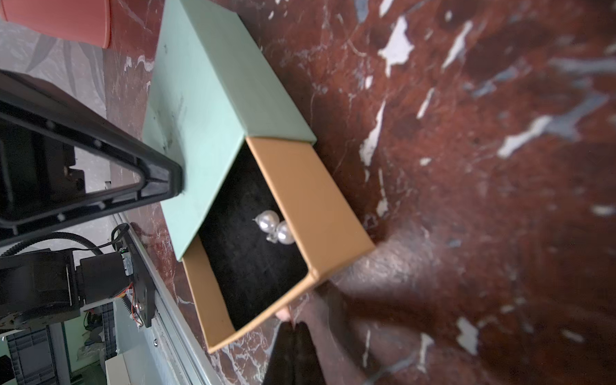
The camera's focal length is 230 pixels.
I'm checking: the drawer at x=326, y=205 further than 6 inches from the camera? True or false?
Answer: False.
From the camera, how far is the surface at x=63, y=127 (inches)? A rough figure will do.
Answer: 3 inches.
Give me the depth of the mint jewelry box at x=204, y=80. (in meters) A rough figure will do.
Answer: 0.09 meters.
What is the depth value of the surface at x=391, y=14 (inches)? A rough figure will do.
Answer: 3 inches.
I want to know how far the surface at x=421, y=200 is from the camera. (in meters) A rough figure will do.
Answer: 0.07 meters.
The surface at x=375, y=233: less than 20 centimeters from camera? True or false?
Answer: True.
